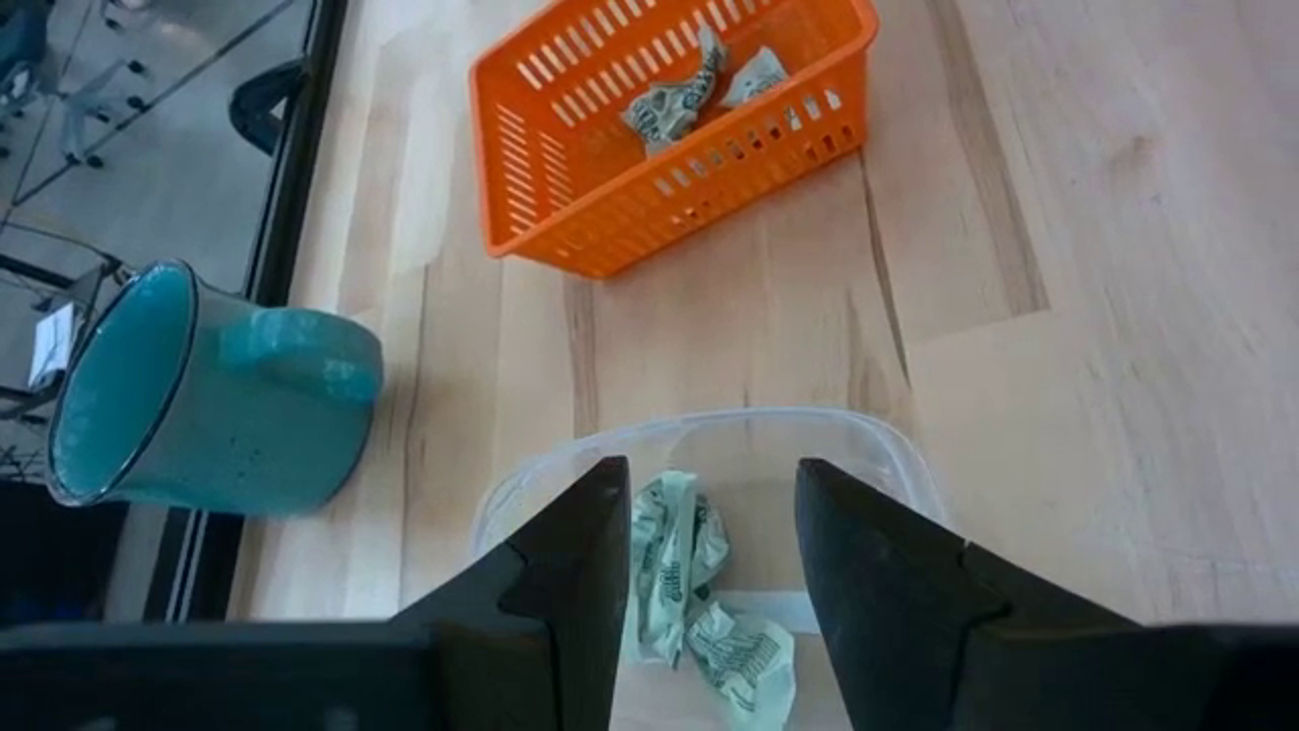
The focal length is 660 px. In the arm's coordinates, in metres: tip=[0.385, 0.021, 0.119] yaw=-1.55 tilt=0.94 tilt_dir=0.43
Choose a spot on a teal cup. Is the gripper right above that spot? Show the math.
Teal cup: pixel (214, 413)
Where the gripper would land: (870, 587)
Offset right in the image ≈ -0.235 m
Offset up in the image ≈ 0.077 m
Image right, in the arm's axes = (cos(yaw), sin(yaw)) = (cos(-1.55), sin(-1.55)) = (0.021, -1.000)
Image up, in the arm's axes = (-sin(yaw), cos(yaw)) = (1.000, 0.021)
Move = offset right · image right + offset up · image up = -0.235 · (0.021, -1.000) + 0.077 · (1.000, 0.021) = (0.072, 0.237) m
New position = tip + move = (0.385, 0.021) + (0.072, 0.237) = (0.457, 0.258) m
Distance to move = √(0.072² + 0.237²) = 0.248 m
Lined up (within 0.02 m)? 0.248 ≥ 0.02, so no
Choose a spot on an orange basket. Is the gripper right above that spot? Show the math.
Orange basket: pixel (589, 204)
Where the gripper would land: (870, 587)
Offset right in the image ≈ -0.062 m
Offset up in the image ≈ 0.124 m
Image right, in the arm's axes = (cos(yaw), sin(yaw)) = (cos(-1.55), sin(-1.55)) = (0.021, -1.000)
Image up, in the arm's axes = (-sin(yaw), cos(yaw)) = (1.000, 0.021)
Move = offset right · image right + offset up · image up = -0.062 · (0.021, -1.000) + 0.124 · (1.000, 0.021) = (0.123, 0.065) m
New position = tip + move = (0.385, 0.021) + (0.123, 0.065) = (0.508, 0.086) m
Distance to move = √(0.123² + 0.065²) = 0.139 m
Lined up (within 0.02 m)? 0.139 ≥ 0.02, so no
